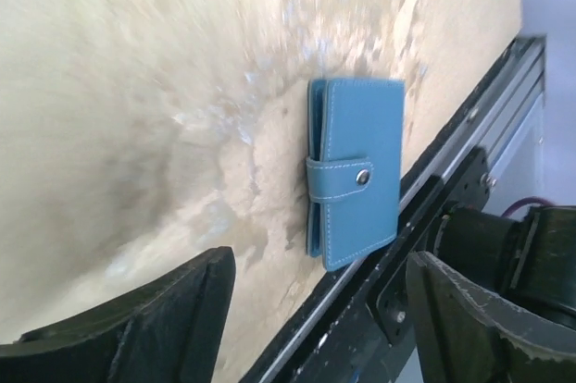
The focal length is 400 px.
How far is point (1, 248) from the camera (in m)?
0.127
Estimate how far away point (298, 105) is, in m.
0.212
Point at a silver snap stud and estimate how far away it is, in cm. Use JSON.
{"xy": [362, 178], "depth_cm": 22.8}
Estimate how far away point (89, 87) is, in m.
0.136
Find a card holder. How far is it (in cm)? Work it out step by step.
Location: (355, 111)
Opposite edges: (350, 262), (356, 79)
Span in pixels = √((356 − 350)² + (262 − 79)²) = 183 px
Physical span ≈ 10.5 cm
Depth = focal length × physical span / span in pixels = 400 × 10.5 / 183 = 23.0 cm
